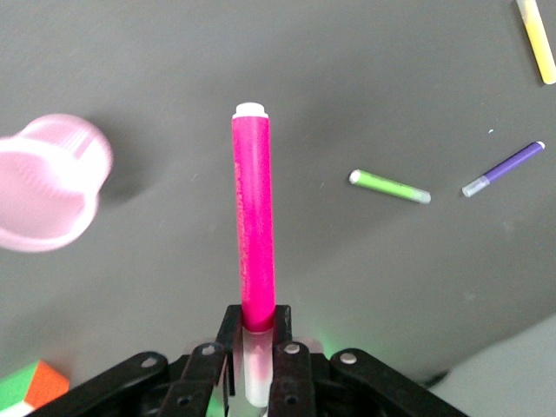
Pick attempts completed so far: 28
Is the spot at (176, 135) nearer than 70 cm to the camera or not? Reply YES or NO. YES
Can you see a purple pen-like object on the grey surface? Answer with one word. Yes
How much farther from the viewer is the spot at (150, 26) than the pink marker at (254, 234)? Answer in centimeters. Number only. 17.5
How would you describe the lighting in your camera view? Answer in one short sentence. The lighting is soft and a little dim, with faint shadows on the grey surface.
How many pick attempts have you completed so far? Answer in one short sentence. I have completed 28 pick attempts so far.
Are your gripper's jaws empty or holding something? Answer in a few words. Holding something
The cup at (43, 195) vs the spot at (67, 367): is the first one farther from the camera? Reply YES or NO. NO
